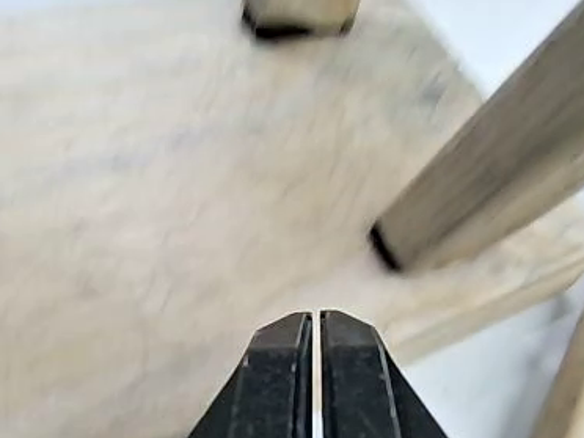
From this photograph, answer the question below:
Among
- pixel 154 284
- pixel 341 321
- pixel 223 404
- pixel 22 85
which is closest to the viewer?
pixel 223 404

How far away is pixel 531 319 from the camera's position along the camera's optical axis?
15.1cm

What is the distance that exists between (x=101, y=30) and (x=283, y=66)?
0.057 meters

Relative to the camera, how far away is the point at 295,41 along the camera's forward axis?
17.5cm

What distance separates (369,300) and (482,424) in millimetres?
53

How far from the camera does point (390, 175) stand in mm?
145

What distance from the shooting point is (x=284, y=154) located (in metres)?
0.144

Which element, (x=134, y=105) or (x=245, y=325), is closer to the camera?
(x=245, y=325)

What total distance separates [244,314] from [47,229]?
0.052 meters

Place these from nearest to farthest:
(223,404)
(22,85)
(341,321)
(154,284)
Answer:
(223,404)
(341,321)
(154,284)
(22,85)

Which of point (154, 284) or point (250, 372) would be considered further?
point (154, 284)

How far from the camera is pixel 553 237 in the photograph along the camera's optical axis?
14.2 cm

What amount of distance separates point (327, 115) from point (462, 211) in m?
0.064

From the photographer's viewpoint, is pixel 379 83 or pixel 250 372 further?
pixel 379 83

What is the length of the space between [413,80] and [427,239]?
77 mm

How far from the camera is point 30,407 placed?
0.095m

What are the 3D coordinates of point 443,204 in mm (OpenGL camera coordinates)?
(36, 3, -112)

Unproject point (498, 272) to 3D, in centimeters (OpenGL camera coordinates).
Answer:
(5.9, -1.5, -13.2)

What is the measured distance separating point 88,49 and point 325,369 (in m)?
0.132

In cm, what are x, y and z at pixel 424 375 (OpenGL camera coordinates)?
(4.0, -4.7, -13.5)

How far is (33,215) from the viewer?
122 mm

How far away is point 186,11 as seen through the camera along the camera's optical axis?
0.175 metres

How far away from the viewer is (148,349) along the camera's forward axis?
4.12 inches
